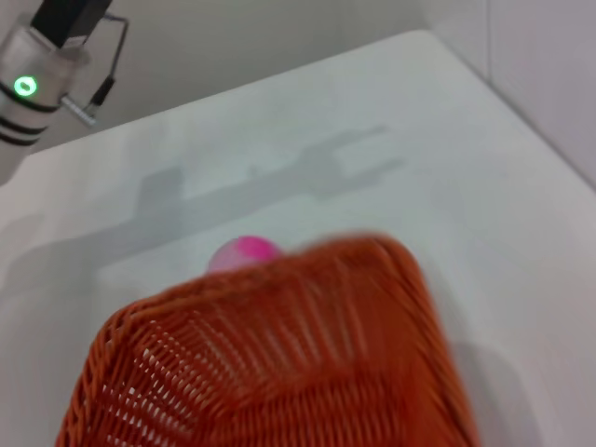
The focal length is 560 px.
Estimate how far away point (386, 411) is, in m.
0.40
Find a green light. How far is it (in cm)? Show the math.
Location: (21, 86)
Edges: (15, 92), (35, 79)
Size in the image = sqrt((35 - 15)^2 + (92 - 79)^2) = 24 px
Physical size: about 1.9 cm
Distance from the camera = focal length * physical size / size in the image = 560 * 1.9 / 24 = 44.3 cm
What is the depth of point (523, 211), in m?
0.48
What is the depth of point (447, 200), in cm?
51.9
